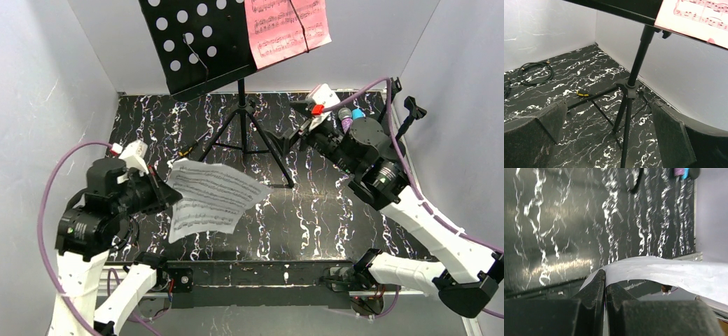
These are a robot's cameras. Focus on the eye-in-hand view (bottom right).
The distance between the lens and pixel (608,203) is 46.9 centimeters.
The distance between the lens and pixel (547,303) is 3.2 centimeters.
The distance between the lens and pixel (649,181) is 56.7 centimeters.
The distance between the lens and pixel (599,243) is 46.1 centimeters.
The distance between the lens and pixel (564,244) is 39.7 centimeters.
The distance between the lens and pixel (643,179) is 54.7 centimeters.
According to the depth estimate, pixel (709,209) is 77.6 centimeters from the camera.
